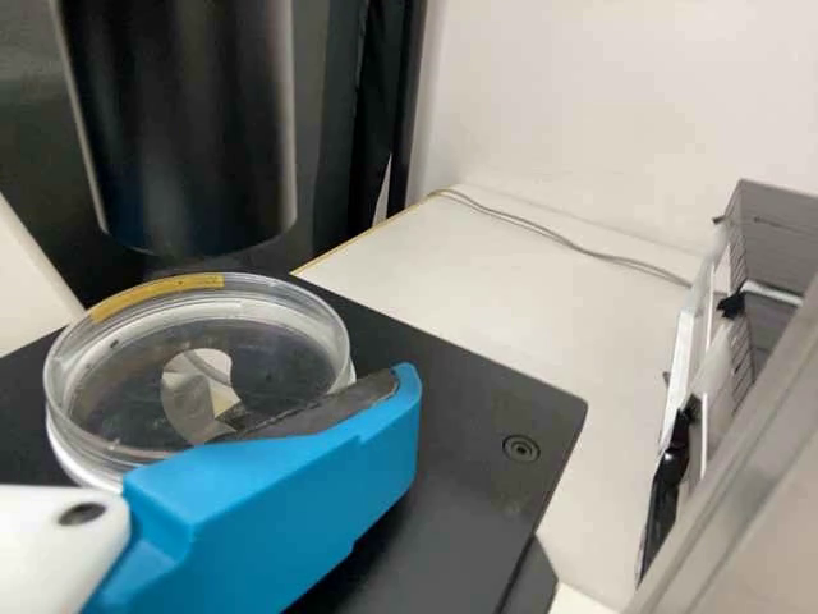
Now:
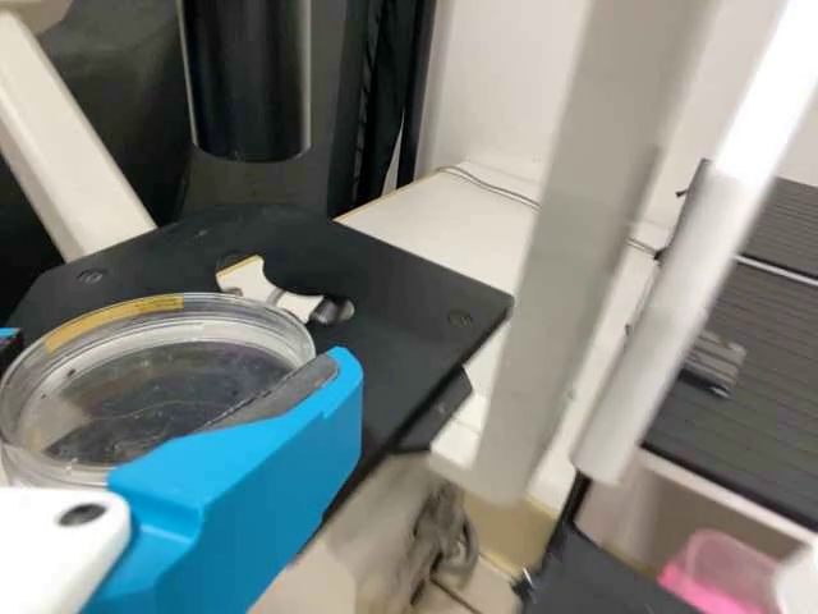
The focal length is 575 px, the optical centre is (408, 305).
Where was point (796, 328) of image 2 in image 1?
out of view
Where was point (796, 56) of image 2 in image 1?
out of view
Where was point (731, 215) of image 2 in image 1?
out of view
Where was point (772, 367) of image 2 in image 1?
out of view
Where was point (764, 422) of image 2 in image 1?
out of view
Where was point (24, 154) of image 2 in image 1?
out of view
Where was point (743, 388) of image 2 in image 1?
out of view
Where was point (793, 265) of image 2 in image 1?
out of view
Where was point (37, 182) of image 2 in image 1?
out of view
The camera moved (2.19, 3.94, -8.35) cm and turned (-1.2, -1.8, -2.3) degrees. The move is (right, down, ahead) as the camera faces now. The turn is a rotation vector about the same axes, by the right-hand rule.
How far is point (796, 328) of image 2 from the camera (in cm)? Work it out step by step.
Same point in image 1: out of view, so can't triangulate
Estimated depth ≈ 37.5 cm
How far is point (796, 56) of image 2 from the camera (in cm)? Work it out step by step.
Same point in image 1: out of view, so can't triangulate
Estimated depth ≈ 18.1 cm
